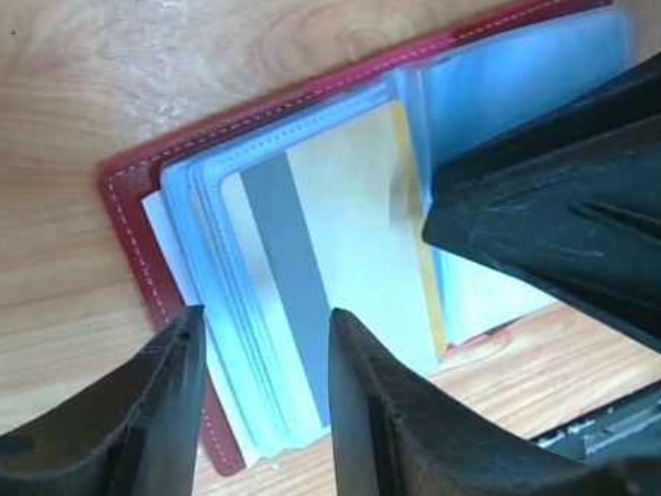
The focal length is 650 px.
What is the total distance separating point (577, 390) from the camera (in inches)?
11.11

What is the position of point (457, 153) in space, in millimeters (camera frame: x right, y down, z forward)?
(36, -27, 189)

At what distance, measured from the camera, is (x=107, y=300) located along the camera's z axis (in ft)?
0.520

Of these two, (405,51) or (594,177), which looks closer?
(594,177)

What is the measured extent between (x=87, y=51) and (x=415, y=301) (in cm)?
11.7

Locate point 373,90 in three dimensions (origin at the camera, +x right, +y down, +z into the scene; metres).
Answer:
(0.011, -0.041, 0.171)

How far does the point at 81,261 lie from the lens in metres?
0.152

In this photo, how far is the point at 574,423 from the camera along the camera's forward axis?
0.948 feet

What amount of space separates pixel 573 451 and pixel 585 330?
0.061m

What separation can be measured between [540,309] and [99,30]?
0.606 ft

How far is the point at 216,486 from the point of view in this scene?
0.654 ft

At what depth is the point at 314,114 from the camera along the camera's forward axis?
6.44 inches

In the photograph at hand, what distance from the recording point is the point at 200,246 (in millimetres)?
161

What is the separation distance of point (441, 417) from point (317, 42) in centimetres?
10.8

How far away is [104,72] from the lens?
0.457ft

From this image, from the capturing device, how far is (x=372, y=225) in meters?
0.182

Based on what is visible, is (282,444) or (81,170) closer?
(81,170)

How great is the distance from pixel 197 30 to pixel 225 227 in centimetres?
4.7

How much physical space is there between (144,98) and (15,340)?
0.066 meters

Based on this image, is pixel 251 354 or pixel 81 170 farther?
pixel 251 354

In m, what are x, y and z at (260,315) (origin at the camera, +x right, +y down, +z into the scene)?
(-0.019, 0.018, 0.173)

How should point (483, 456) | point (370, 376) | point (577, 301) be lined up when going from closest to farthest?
point (483, 456) < point (370, 376) < point (577, 301)

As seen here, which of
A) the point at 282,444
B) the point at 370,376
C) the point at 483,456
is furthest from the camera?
the point at 282,444
